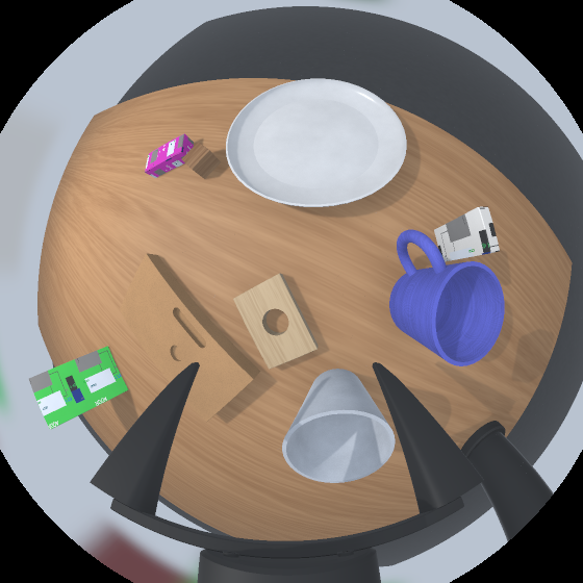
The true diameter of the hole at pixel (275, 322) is 0.027 m.
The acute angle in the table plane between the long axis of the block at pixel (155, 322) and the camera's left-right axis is 43 deg.
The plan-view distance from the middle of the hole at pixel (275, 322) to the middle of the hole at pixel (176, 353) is 0.131 m.
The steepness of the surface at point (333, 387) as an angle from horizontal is 83 deg.
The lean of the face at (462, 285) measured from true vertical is 0 deg.
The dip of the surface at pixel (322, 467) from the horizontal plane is 82 deg.
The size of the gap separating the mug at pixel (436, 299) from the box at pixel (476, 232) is 0.017 m.
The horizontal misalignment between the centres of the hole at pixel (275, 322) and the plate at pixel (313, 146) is 0.220 m.
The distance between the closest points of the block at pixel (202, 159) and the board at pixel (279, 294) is 0.161 m.
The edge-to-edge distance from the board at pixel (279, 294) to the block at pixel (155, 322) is 0.016 m.
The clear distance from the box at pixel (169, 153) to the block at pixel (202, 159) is 0.018 m.
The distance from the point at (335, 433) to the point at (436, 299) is 0.159 m.
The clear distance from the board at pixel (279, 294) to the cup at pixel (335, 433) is 0.028 m.
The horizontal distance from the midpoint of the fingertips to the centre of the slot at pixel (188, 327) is 0.126 m.
